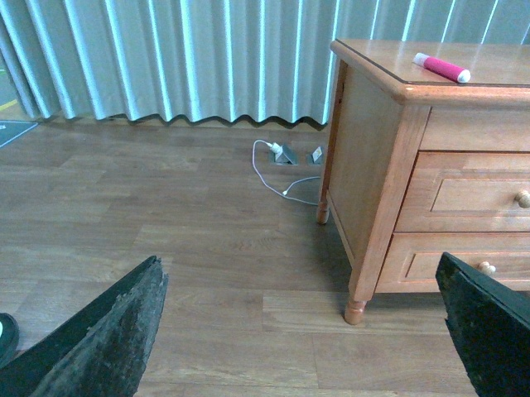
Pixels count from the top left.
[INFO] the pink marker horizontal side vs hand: right
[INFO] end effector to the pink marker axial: 0.380 m
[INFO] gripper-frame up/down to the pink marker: up by 0.004 m
